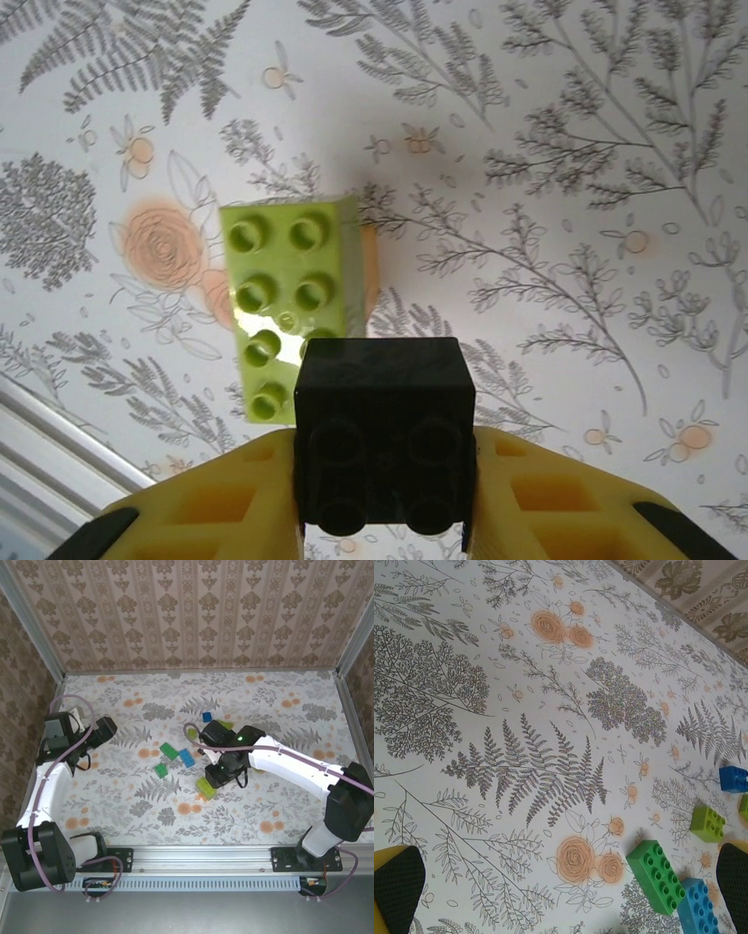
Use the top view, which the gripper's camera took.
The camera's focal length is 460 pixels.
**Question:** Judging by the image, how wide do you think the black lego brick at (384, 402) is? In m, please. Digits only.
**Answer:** 0.033

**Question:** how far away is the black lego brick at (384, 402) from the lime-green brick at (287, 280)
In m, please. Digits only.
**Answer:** 0.053

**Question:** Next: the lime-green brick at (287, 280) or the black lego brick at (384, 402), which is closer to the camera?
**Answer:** black lego brick

